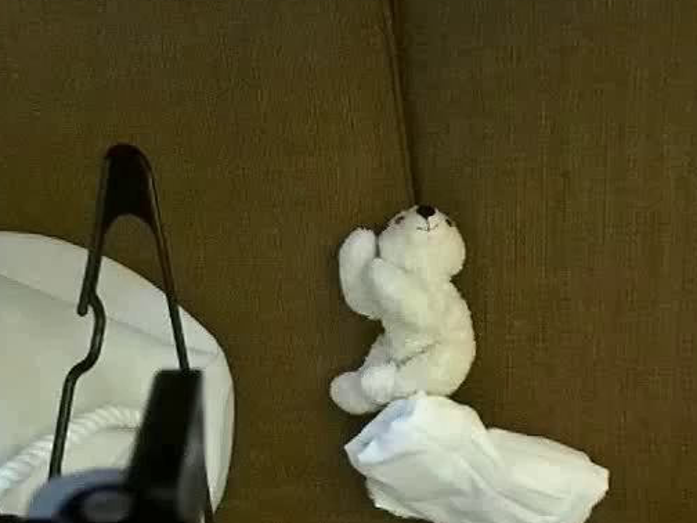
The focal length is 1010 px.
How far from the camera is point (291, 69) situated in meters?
0.83

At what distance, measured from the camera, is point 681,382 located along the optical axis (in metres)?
0.85

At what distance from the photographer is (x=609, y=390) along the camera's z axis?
860 millimetres

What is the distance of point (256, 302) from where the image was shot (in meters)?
0.88

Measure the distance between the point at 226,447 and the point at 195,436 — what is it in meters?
0.76

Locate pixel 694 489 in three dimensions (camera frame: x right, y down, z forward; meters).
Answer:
(0.291, 0.193, 0.870)

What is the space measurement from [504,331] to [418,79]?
0.22 meters

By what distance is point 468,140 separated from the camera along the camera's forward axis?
0.83 metres

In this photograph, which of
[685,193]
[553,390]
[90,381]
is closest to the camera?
[90,381]

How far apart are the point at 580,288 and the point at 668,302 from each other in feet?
0.23

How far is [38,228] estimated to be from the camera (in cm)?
89.6

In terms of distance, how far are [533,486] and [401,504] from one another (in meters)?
0.12

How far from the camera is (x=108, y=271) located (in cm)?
87.1

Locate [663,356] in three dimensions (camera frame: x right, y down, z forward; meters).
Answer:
(0.255, 0.078, 0.844)

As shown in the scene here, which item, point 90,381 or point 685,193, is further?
point 685,193

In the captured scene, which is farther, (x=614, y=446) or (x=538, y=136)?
(x=614, y=446)

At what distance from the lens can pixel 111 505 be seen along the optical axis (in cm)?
11.3

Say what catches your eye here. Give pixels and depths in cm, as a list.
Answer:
- white cloth [479, 482]: 83.8 cm
